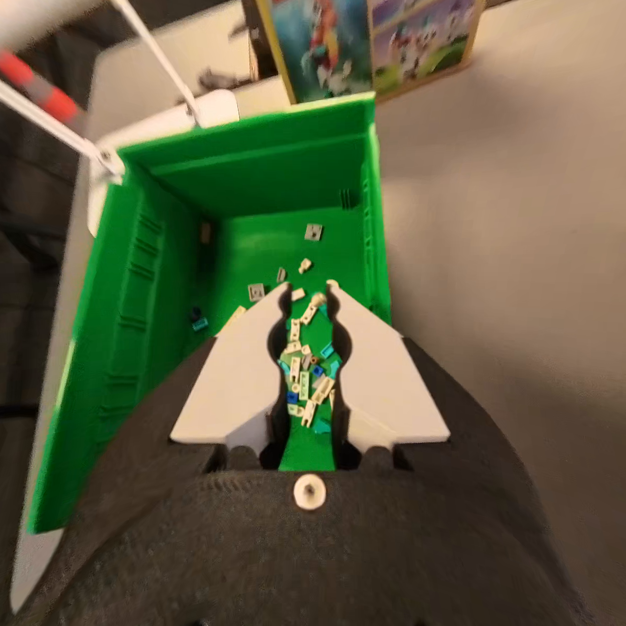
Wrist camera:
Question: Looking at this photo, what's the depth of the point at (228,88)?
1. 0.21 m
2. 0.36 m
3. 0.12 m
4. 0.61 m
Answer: 2. 0.36 m

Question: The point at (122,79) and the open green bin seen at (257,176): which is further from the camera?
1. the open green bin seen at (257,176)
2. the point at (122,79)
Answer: 2. the point at (122,79)

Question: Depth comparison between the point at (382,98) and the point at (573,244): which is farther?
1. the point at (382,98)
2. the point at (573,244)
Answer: 1. the point at (382,98)

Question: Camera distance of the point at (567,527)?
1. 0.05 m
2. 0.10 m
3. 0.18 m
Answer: 3. 0.18 m

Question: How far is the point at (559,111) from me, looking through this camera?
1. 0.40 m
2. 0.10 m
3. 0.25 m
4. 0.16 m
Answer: 3. 0.25 m

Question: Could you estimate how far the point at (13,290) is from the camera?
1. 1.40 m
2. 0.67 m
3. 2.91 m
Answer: 1. 1.40 m

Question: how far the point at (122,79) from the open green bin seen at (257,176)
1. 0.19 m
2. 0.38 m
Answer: 2. 0.38 m

